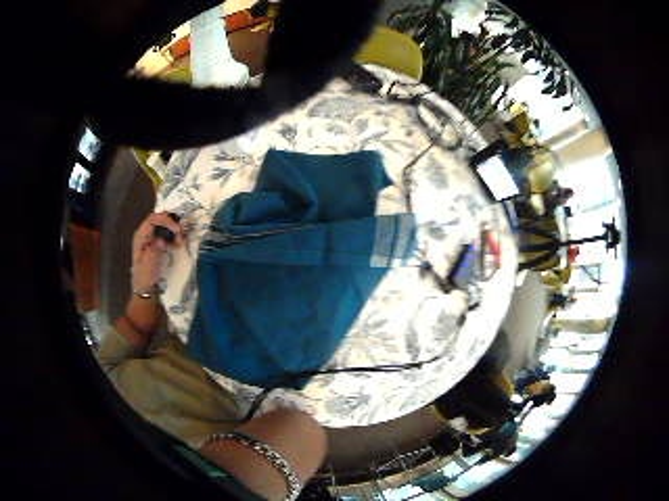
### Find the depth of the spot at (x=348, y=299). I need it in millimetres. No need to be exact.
approx. 193 millimetres

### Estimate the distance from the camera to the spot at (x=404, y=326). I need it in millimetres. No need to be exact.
approx. 230 millimetres

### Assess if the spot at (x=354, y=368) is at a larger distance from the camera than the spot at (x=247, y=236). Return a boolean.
true

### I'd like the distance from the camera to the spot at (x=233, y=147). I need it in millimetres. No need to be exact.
approx. 210 millimetres

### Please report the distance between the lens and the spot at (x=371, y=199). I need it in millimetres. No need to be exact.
approx. 209 millimetres

